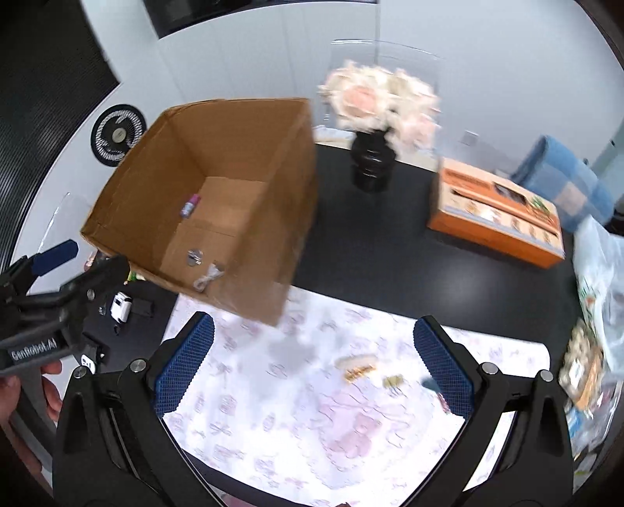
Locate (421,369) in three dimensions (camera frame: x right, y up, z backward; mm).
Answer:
(175, -199, -324)

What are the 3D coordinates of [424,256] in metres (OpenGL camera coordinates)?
(0.202, -0.018, -0.400)

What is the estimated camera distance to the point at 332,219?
448mm

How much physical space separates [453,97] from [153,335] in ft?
4.582

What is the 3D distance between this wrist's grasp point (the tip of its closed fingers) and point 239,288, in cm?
10.9

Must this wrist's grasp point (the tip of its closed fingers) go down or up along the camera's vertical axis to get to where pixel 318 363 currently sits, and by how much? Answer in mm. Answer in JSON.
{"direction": "down", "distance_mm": 147}

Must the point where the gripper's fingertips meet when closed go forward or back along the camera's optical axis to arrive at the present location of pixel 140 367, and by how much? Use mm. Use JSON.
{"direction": "back", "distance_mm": 67}

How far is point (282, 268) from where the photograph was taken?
323 mm

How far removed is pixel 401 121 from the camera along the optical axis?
271 mm

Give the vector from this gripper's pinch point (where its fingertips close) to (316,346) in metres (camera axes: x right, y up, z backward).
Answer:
(0.005, -0.121, -0.230)

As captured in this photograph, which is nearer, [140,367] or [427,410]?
[140,367]

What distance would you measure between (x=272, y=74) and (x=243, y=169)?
3.119ft

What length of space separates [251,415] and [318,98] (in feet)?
4.418

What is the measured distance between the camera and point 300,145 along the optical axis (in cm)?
27.4

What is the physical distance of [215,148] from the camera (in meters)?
0.412

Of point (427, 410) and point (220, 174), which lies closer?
point (427, 410)

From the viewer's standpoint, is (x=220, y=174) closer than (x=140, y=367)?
No

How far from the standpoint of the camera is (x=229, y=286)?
196mm

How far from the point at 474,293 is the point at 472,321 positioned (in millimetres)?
53

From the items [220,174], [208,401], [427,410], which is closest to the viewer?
[427,410]

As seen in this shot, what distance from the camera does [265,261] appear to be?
10.07 inches

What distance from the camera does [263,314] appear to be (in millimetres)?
290

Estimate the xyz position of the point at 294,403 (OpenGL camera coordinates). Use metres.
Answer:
(-0.029, -0.248, -0.323)

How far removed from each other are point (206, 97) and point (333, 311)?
1563mm

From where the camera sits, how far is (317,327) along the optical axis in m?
0.371

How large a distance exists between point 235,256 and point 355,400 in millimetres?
294

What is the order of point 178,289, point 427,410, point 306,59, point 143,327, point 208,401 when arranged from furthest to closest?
1. point 306,59
2. point 143,327
3. point 208,401
4. point 427,410
5. point 178,289
